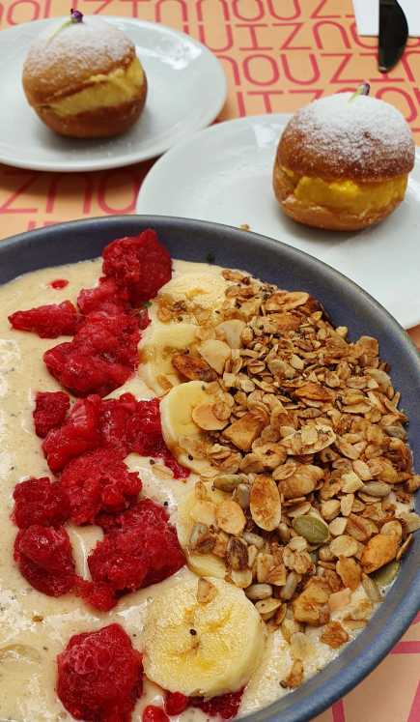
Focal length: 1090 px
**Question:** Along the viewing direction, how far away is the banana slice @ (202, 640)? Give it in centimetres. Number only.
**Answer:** 30

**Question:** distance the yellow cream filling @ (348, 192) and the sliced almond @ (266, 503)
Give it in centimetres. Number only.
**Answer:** 15

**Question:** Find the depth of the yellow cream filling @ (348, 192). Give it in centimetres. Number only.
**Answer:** 42

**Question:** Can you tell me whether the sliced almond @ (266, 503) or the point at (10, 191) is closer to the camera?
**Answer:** sliced almond @ (266, 503)

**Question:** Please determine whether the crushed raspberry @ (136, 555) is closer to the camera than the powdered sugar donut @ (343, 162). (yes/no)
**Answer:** Yes

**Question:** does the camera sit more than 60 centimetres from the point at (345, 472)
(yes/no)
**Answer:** No

